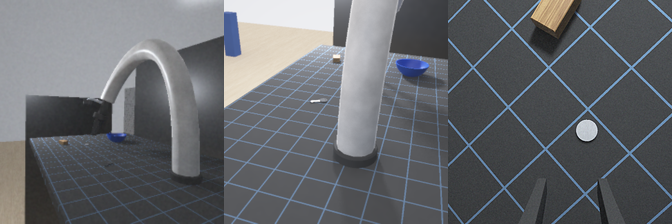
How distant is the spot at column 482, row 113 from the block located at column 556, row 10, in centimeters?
12.7cm
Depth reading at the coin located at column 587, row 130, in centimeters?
20.4cm
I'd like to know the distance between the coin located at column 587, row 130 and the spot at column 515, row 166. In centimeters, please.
8.2cm
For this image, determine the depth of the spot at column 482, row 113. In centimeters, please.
22.8cm
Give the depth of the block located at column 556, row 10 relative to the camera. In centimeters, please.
19.9cm
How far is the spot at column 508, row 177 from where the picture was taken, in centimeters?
21.9cm
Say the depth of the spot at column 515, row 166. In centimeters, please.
21.8cm
